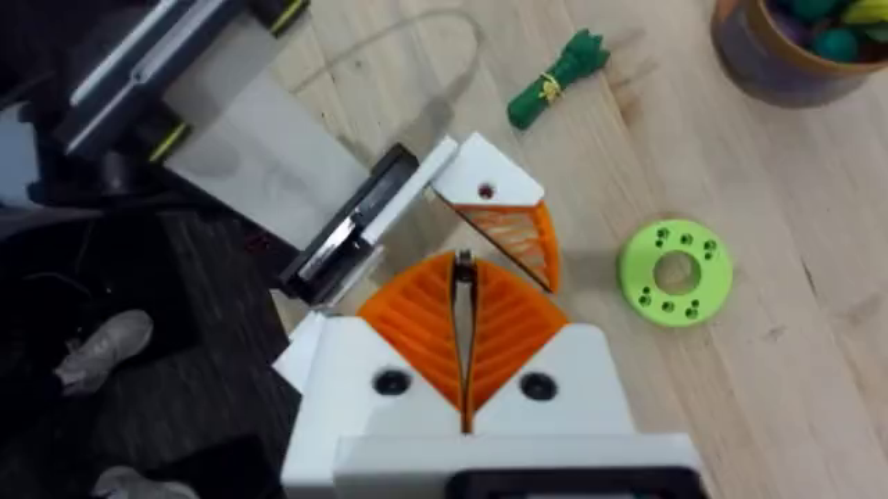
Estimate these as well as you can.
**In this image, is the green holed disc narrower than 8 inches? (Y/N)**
Y.

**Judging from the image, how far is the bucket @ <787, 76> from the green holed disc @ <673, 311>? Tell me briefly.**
Straight line: 7.7 inches.

